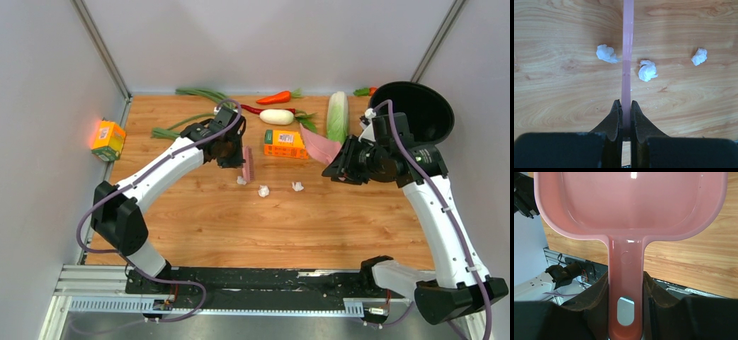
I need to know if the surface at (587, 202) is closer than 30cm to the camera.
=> yes
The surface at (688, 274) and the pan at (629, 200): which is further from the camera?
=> the surface at (688, 274)
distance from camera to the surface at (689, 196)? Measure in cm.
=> 12.4cm
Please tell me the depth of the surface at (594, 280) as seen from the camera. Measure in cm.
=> 64.1cm
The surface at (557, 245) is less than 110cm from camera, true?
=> yes
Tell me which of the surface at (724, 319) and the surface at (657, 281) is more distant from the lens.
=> the surface at (657, 281)
